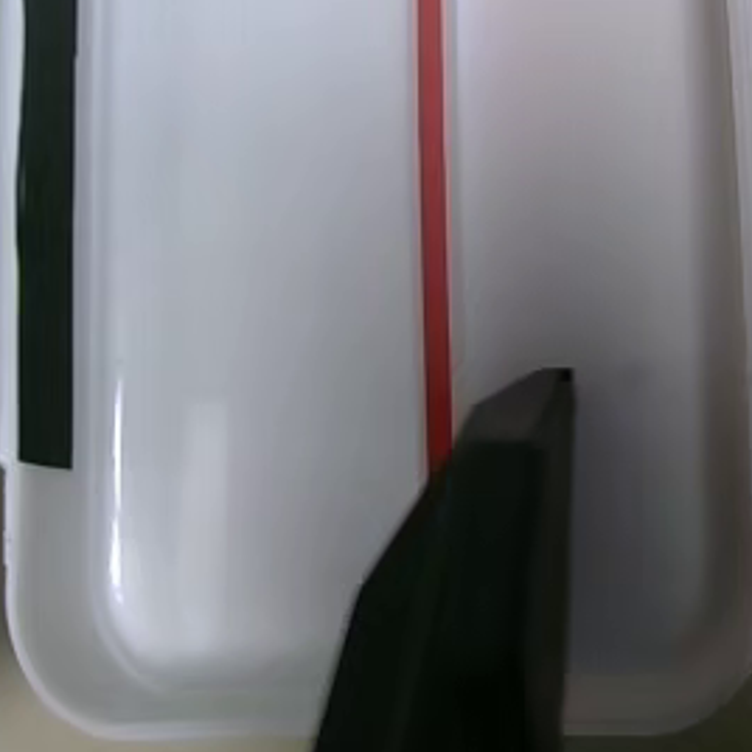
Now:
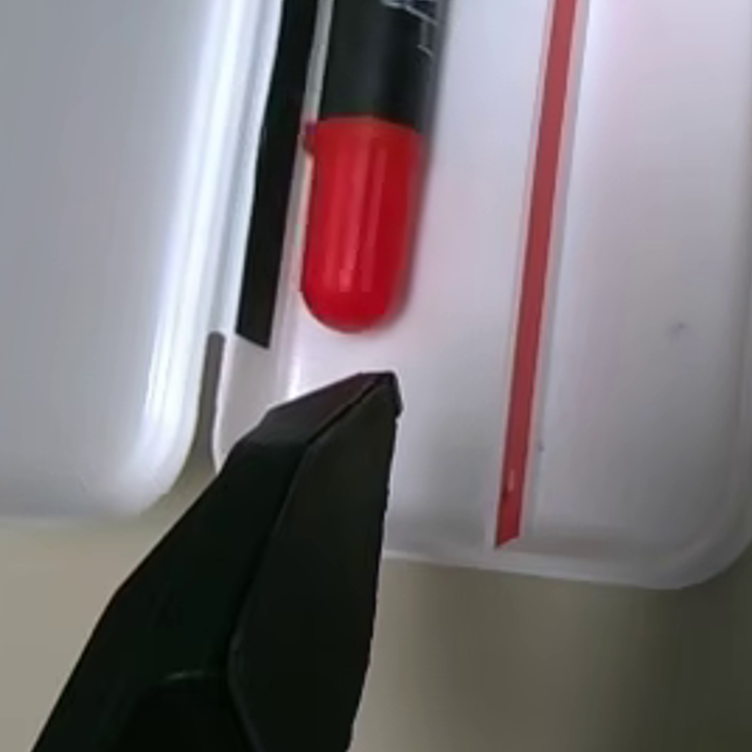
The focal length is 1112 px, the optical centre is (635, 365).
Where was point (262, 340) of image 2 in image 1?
[61, 461]
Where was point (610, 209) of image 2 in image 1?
[523, 224]
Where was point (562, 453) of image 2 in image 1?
hidden
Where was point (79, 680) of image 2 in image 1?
on the gripper
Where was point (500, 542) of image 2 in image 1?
hidden
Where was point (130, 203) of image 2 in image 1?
out of view
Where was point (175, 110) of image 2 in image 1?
out of view
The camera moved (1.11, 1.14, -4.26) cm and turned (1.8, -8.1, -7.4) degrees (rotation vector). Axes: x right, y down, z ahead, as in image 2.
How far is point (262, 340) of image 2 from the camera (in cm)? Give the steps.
Same point in image 1: (61, 461)
Lens distortion: small
Without the rotation = (61, 461) rotated by (-1.8, 8.1, 7.4) degrees = (237, 429)
Disparity in y = 429 - 340 = 89 px
Pixels from centre = 429 - 365 = 64 px
Depth = (focal length * move down - pixels from centre * move ahead) / disparity = (1112 * 1.14 - 64 * (-4.26)) / 89 = (1267.68 - (-272.64)) / 89 = 1540.32 / 89 = 17.3 cm
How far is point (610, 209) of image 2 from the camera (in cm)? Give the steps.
Same point in image 1: (523, 224)
Lens distortion: small
Without the rotation = (523, 224) rotated by (-1.8, 8.1, 7.4) degrees = (697, 257)
Disparity in x = 697 - 610 = 87 px
Pixels from centre = 697 - 635 = 62 px
Depth = (focal length * move right - pixels from centre * move ahead) / disparity = (1112 * 1.11 - 62 * (-4.26)) / 87 = (1234.32 - (-264.12)) / 87 = 1498.44 / 87 = 17.2 cm
